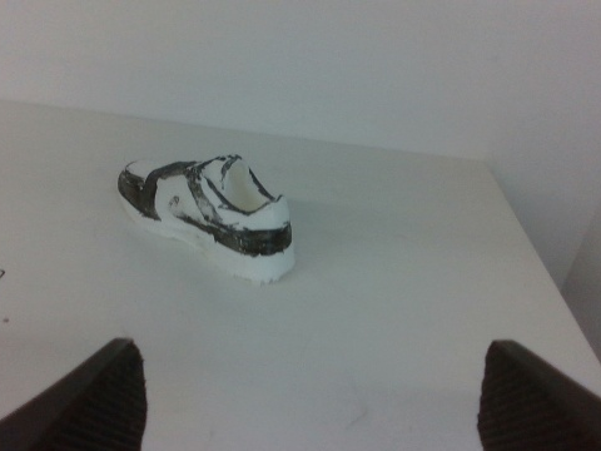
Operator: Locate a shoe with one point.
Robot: x=209, y=214
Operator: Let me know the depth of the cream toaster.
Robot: I don't see a cream toaster.
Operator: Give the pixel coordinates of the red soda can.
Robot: I can't answer that: there isn't a red soda can in the photo.
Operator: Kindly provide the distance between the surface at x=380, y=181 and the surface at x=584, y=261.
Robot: They're about 11.1in apart.
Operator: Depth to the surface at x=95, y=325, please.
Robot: About 13.4in from the camera.
